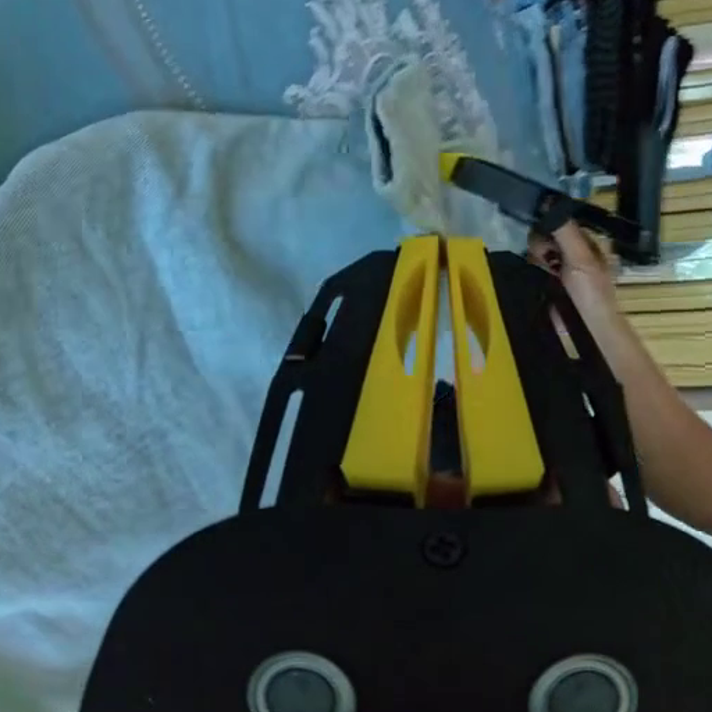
1. Which one's further back, pixel <707, 188> or pixel <138, 38>?
(A) pixel <138, 38>
(B) pixel <707, 188>
B
2. Looking at this photo, what's the depth of pixel <195, 314>?
(A) 19.5 cm
(B) 29.5 cm
B
3. I'd like the distance from the camera to pixel <193, 173>.
(A) 14.2 cm
(B) 26.9 cm
(C) 4.0 cm
(D) 7.5 cm
B
4. Could you estimate how far pixel <193, 245> is from the camera?
(A) 54.3 cm
(B) 106.3 cm
(C) 208.0 cm
(D) 27.8 cm
D
5. How far is pixel <588, 70> from me, looking through this camera?
(A) 77.3 cm
(B) 140.9 cm
A
6. How far into the scene is pixel <168, 168>, counting from the camera?
(A) 5.4 cm
(B) 25.5 cm
(C) 11.7 cm
B
